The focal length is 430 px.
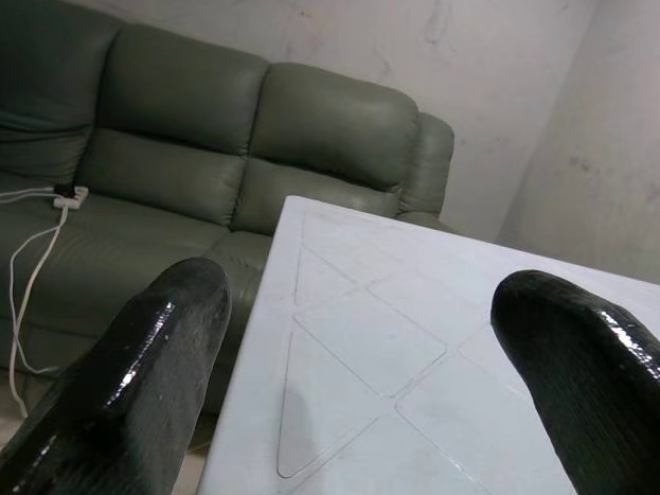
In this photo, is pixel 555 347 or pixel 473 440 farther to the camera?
pixel 473 440

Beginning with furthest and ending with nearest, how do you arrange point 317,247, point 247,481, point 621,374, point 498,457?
point 317,247
point 498,457
point 247,481
point 621,374

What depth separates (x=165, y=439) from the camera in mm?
69

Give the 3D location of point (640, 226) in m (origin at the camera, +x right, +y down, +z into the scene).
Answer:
(0.743, -0.051, 1.006)

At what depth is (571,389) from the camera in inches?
2.94

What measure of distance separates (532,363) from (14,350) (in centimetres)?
102.0

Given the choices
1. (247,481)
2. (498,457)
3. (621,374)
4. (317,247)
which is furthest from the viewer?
(317,247)

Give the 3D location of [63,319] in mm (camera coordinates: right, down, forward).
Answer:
(-532, 144, 848)

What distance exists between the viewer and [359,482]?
210 millimetres

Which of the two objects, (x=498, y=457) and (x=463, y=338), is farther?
(x=463, y=338)

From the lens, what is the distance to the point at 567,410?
0.08 meters

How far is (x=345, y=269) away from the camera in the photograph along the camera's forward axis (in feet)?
1.53

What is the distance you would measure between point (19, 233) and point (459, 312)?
871 millimetres

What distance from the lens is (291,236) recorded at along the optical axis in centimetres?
52.1

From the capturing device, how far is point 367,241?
1.930ft

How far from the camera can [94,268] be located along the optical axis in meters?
0.85

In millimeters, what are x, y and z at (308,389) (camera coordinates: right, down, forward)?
(-13, 88, 265)

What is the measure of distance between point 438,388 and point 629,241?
982mm

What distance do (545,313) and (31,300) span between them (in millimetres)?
976

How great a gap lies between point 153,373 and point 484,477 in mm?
234

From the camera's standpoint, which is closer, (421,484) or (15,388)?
(421,484)

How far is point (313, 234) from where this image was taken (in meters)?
0.55

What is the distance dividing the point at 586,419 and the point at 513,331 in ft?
0.08
